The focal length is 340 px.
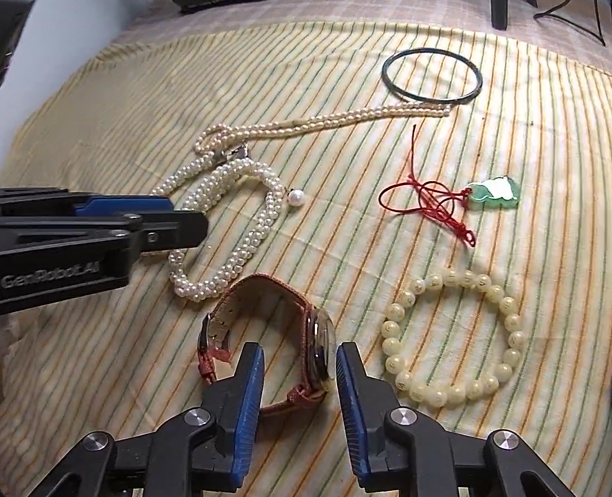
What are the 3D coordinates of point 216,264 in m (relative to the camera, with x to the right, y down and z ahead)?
(-0.046, 0.008, 0.172)

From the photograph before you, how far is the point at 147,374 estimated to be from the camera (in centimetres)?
15.3

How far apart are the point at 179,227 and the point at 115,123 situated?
0.196 m

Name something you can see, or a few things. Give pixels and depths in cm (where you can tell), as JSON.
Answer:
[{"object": "dark thin bangle", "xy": [431, 77]}, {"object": "cream round-bead bracelet", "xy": [452, 334]}, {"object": "red-strapped wristwatch", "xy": [284, 340], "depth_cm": 14.5}]

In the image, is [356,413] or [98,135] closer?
[356,413]

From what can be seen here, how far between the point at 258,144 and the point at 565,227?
18.2 centimetres

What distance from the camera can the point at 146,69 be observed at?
30.4 centimetres

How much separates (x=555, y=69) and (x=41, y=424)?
450 mm

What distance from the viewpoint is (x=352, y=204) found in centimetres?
16.8

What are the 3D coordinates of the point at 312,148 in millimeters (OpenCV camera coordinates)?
(4, -58, 192)

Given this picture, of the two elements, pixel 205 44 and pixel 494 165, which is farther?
pixel 205 44

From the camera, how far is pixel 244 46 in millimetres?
275

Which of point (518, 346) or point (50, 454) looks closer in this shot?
point (518, 346)

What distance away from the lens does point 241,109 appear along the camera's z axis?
22.7cm

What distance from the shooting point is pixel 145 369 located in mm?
155

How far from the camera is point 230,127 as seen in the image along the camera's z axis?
218 mm

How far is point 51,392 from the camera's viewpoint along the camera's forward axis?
161 millimetres

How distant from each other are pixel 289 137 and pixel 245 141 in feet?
0.099
